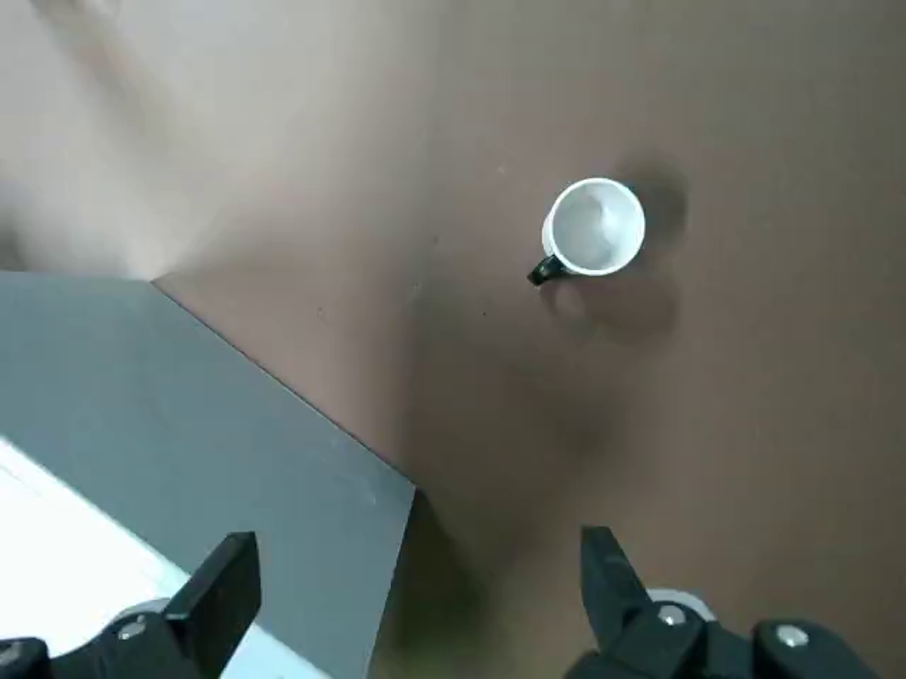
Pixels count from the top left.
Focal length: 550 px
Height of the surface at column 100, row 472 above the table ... 33.2 cm.
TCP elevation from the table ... 47.6 cm.
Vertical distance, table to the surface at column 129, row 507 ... 34.2 cm.
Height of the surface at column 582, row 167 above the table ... 0.0 cm.
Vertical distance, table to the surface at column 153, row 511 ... 33.2 cm.
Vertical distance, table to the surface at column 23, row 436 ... 34.7 cm.
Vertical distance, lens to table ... 62.7 cm.
